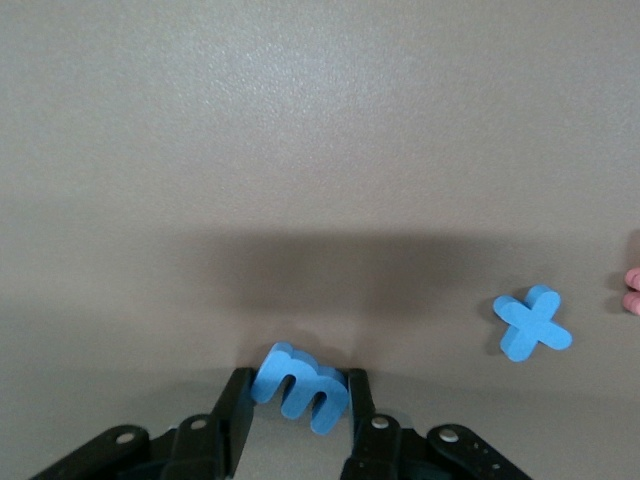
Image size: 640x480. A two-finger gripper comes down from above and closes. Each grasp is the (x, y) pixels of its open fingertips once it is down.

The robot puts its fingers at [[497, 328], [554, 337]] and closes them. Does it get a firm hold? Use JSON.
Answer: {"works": false, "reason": "too_narrow"}

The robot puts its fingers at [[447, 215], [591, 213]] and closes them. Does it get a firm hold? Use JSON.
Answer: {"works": false, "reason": "misses"}

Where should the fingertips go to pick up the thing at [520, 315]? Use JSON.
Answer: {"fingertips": [[508, 269], [543, 369]]}

